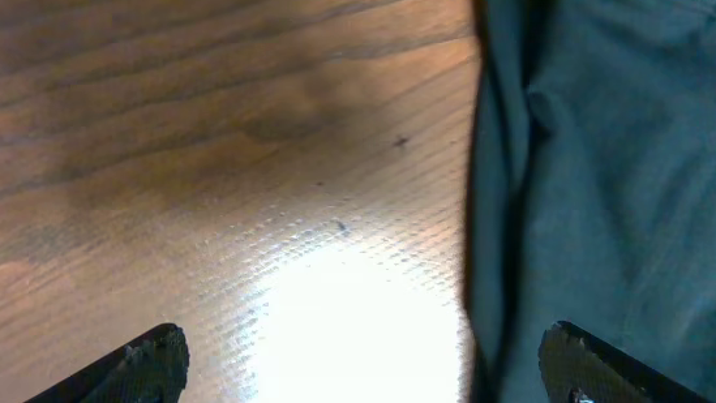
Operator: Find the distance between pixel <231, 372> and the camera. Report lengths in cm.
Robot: Around 15.4 cm.
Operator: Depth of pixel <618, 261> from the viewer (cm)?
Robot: Around 18.3 cm.
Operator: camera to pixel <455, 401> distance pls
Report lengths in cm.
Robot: Around 17.5 cm.
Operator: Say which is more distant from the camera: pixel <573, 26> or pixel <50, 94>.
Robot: Pixel <573, 26>.
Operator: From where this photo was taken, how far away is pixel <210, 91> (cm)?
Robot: Around 14.2 cm.
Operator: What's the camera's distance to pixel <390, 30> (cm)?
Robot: Around 15.2 cm.
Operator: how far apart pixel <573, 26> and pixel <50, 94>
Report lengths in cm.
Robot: Around 18.8 cm.
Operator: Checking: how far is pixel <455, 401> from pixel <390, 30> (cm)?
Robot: Around 14.9 cm.
